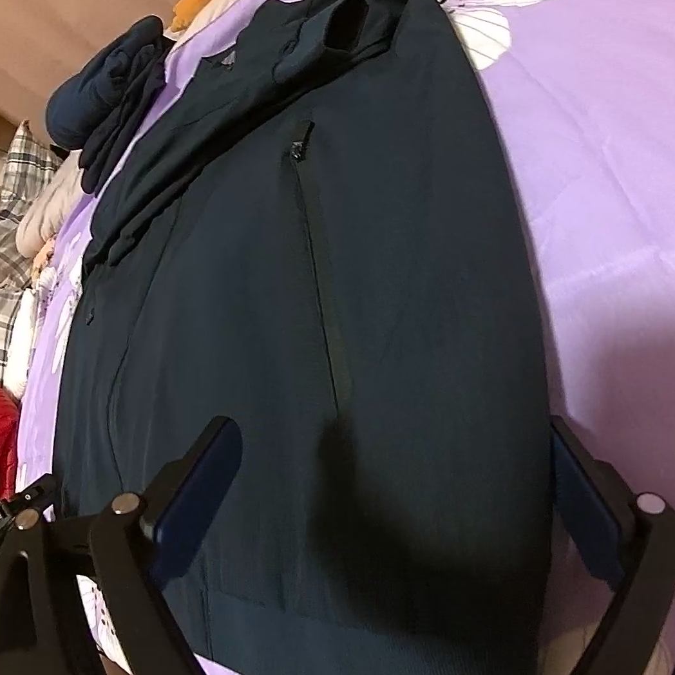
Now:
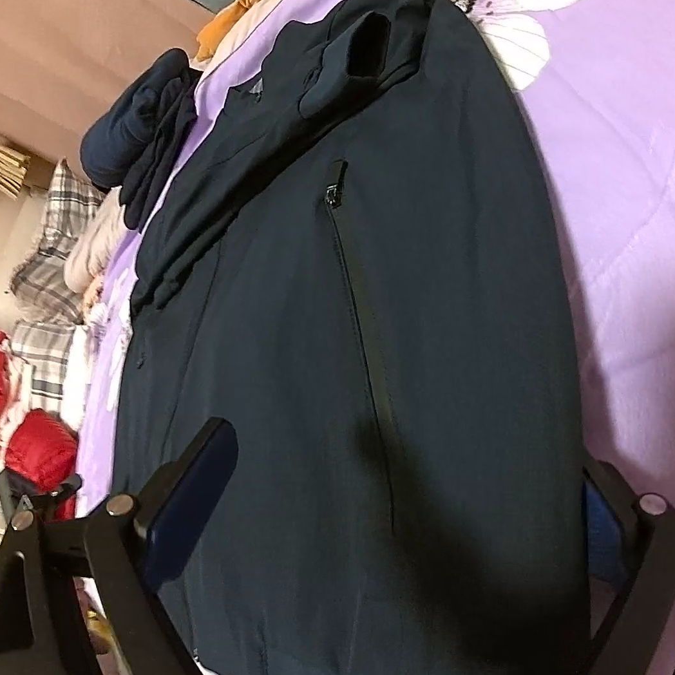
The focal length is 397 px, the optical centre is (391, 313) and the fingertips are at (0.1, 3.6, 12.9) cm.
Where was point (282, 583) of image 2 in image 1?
[224, 528]
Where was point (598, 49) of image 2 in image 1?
[555, 40]
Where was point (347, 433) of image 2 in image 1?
[299, 386]
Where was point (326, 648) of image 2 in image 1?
[272, 582]
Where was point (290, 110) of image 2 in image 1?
[263, 76]
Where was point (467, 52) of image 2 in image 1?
[437, 35]
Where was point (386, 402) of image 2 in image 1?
[340, 352]
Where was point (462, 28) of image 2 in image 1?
[435, 14]
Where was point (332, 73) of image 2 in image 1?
[308, 44]
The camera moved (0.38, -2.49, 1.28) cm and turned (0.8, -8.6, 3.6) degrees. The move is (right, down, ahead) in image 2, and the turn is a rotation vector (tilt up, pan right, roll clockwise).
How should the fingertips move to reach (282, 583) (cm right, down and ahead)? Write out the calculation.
In image 1: (224, 528)
Lens distortion: too large to triangulate
Estimated depth: about 13.5 cm
Right of the camera: about -4.6 cm
Down from the camera: about 11.4 cm
Offset = (right, down, depth) - fingertips = (-4.6, 11.4, 13.5) - (0.1, 3.6, 12.9) = (-4.7, 7.8, 0.6) cm
Would the fingertips close on that exact spot? no
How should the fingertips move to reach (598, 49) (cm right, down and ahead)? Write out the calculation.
In image 1: (555, 40)
Lens distortion: too large to triangulate
Estimated depth: about 13.4 cm
Right of the camera: about 9.5 cm
Down from the camera: about -12.2 cm
Offset = (right, down, depth) - fingertips = (9.5, -12.2, 13.4) - (0.1, 3.6, 12.9) = (9.4, -15.8, 0.5) cm
Would the fingertips close on that exact spot? no
